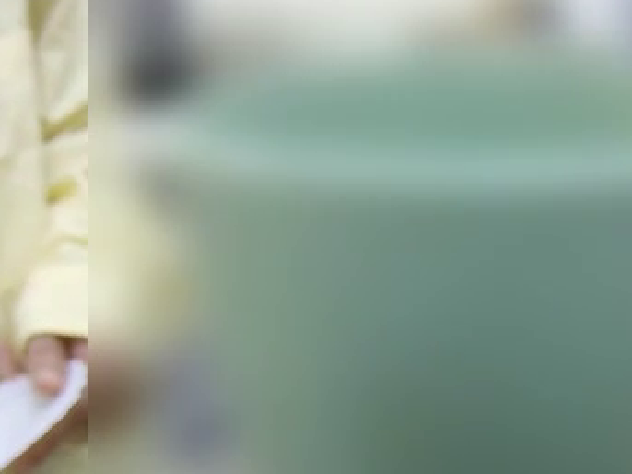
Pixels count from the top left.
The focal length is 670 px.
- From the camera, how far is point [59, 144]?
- Its depth is about 43 cm.
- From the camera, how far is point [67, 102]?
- Its depth is about 43 cm.
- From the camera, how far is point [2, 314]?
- Its depth is about 34 cm.
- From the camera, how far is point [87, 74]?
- Its depth is about 43 cm.
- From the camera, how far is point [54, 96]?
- Its depth is about 43 cm.
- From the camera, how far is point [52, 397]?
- Its depth is about 29 cm.
